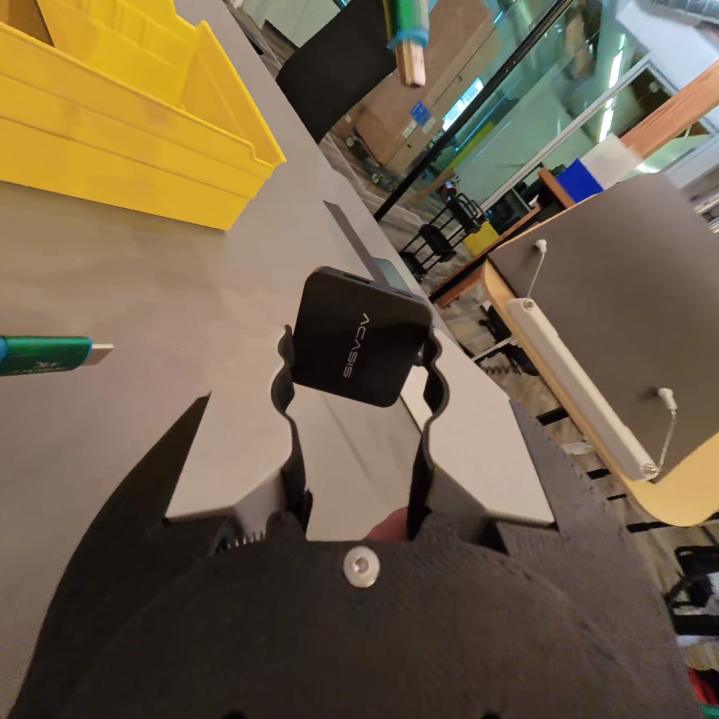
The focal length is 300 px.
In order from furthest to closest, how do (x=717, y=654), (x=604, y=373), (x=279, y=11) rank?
(x=279, y=11) > (x=717, y=654) > (x=604, y=373)

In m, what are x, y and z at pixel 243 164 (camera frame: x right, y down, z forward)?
(-0.101, -0.170, 0.263)

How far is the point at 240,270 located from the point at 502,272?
0.938 feet

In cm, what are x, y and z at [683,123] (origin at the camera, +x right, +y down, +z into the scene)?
(193.6, -140.6, 180.0)

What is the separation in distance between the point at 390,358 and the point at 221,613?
0.379 feet

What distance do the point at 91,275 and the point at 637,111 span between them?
538.6 centimetres

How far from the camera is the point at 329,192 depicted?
60.5cm

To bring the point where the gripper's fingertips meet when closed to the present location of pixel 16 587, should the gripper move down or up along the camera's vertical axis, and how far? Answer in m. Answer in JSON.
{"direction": "down", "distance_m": 0.110}

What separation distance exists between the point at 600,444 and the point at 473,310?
3641 mm

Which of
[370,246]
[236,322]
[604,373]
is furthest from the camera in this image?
[370,246]

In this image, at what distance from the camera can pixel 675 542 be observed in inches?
161.00

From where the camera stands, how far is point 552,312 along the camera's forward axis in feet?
1.071

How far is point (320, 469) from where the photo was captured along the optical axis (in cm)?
25.7

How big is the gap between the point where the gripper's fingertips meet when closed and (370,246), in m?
0.495

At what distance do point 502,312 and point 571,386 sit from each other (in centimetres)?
10.2

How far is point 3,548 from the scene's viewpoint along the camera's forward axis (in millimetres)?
130

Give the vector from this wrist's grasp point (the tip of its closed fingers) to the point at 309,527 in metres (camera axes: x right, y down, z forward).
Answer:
(-0.037, 0.139, 0.071)

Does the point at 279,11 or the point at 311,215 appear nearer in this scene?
the point at 311,215

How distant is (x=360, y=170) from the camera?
3422 millimetres

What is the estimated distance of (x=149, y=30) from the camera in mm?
306

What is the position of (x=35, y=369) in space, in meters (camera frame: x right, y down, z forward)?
(-0.117, 0.003, 0.109)

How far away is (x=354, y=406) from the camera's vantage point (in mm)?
327

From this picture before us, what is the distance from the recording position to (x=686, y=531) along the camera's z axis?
4396mm

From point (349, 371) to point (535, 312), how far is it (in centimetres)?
25.0

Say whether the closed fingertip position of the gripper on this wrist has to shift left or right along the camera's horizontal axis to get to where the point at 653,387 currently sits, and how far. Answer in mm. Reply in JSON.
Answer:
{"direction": "right", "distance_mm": 309}

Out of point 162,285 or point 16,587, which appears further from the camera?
point 162,285
